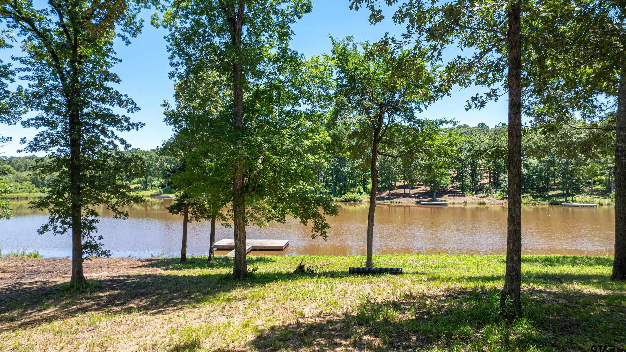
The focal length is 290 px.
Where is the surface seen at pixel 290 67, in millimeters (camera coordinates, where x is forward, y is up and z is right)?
(10961, 4068, -849)

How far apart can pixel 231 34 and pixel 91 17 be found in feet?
13.5

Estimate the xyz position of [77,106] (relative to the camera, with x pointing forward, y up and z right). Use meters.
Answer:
(8.92, 2.12, -7.17)

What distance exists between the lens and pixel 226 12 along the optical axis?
9.92 m

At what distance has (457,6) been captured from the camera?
5301 millimetres

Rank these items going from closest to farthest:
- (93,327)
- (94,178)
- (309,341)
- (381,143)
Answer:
1. (309,341)
2. (93,327)
3. (94,178)
4. (381,143)

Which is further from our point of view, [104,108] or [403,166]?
[403,166]

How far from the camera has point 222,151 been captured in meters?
8.03

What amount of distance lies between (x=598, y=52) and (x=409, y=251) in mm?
16397

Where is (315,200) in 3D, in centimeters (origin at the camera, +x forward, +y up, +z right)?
(1134, -93, 10)

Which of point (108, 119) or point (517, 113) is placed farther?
point (108, 119)

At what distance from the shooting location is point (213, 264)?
15430 mm

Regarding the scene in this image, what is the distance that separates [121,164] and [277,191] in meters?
5.31

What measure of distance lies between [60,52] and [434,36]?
1040 centimetres

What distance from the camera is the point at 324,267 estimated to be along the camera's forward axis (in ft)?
42.3

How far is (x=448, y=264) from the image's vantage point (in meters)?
13.3

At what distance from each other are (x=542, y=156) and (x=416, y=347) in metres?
10.9

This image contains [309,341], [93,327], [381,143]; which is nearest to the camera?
[309,341]

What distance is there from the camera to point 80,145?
30.5 feet

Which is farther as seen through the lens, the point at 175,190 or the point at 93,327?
the point at 175,190

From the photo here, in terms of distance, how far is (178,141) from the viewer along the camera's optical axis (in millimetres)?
10344

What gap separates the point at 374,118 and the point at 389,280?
632cm

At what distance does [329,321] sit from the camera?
5660mm
